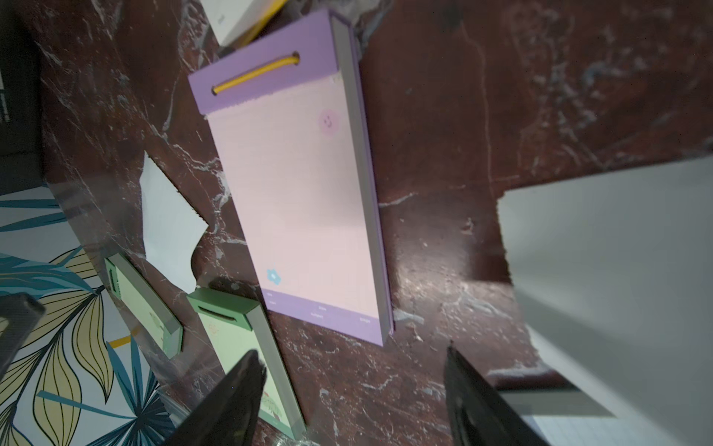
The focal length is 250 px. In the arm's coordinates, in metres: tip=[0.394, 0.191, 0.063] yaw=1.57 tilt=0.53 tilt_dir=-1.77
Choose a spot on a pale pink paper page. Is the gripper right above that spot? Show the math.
Pale pink paper page: at (280, 136)
Where the gripper would land: (399, 288)
Gap right in the picture ≈ -0.061 m
Gap up in the picture ≈ 0.072 m
Picture right, in the arm's axes = (cos(yaw), sin(yaw)) = (cos(1.57), sin(1.57)) = (0.001, 1.000)
Picture up, in the arm's axes = (-sin(yaw), cos(yaw)) = (-1.000, 0.001)
Move = gap right × picture right + gap up × picture up = -0.061 × (0.001, 1.000) + 0.072 × (-1.000, 0.001) = (-0.072, -0.061) m
Goal = tip + move = (0.394, 0.191) + (-0.072, -0.061) = (0.322, 0.130) m
Length of the move = √((-0.072)² + (-0.061)²) = 0.094 m
Lined up (within 0.02 m)? 0.094 ≥ 0.02, so no
